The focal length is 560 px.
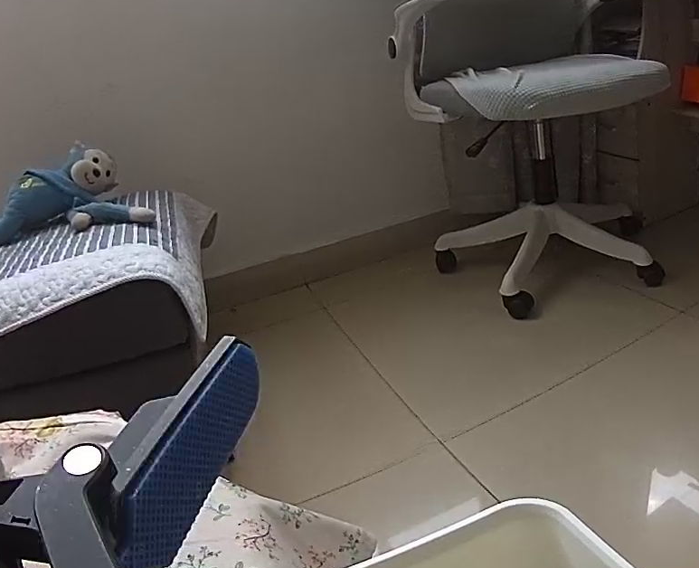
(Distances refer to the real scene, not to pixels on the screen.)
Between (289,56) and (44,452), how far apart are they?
3.554 ft

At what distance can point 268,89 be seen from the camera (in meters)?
1.321

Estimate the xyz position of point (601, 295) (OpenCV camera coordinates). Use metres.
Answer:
(0.550, 0.036, 1.147)

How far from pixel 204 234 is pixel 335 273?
43.6cm

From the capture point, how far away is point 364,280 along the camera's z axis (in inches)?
57.68

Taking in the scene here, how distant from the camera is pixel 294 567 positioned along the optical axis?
1.499 feet

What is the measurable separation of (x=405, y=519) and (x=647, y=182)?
1151 millimetres

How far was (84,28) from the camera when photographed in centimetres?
112.2

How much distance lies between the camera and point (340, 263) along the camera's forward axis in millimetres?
1534

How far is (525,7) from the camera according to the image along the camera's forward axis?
1.191 meters

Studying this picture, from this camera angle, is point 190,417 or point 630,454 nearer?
point 190,417

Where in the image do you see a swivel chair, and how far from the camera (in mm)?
(533, 86), 913 mm

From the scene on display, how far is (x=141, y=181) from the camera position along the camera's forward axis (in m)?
1.296

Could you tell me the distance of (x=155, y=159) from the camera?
4.244 feet

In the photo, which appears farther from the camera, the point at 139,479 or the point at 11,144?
the point at 11,144

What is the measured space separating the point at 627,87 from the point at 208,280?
1106 mm

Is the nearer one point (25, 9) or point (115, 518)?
point (115, 518)

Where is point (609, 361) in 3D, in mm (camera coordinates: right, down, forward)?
(465, 155, 944)
